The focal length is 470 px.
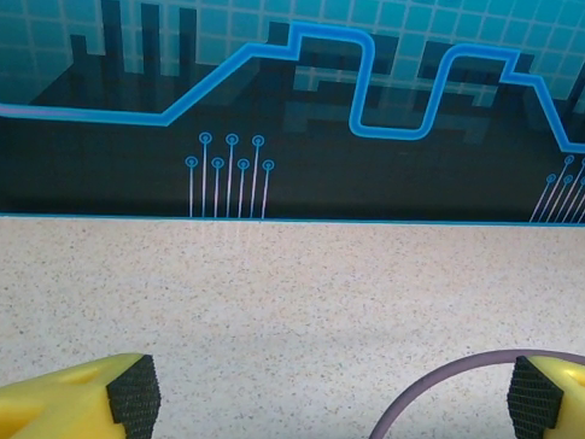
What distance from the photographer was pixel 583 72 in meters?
0.679

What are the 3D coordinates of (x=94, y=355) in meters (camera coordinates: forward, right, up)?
(0.513, -0.208, -0.143)

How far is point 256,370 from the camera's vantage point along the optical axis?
0.518 meters

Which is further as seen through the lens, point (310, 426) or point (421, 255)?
point (421, 255)

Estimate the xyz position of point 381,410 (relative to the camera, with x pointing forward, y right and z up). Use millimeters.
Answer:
(495, 95, -202)

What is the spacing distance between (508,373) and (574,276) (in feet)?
0.885

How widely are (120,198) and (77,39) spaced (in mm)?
231

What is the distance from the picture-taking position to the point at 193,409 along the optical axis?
1.561 feet

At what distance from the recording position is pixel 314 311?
597mm

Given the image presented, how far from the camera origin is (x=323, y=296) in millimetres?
620

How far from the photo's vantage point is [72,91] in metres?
0.608

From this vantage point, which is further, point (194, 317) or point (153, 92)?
point (153, 92)

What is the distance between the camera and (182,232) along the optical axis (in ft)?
2.268

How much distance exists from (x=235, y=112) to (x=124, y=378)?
1.954 ft

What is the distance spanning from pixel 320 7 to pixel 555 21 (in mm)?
339

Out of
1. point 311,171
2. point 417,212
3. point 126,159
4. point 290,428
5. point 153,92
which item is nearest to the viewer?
point 290,428

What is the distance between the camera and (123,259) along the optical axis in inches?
24.88
